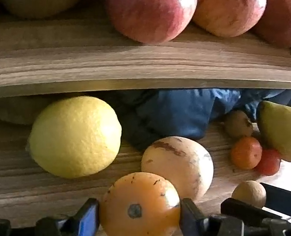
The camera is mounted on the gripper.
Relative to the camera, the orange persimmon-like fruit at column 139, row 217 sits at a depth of 0.13 metres.
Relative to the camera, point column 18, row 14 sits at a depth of 0.16 metres.
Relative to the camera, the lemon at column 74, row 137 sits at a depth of 0.16 metres.
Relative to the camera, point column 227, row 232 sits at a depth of 0.09 metres.
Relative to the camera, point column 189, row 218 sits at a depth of 0.12 metres.
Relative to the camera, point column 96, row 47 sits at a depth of 0.18 metres.
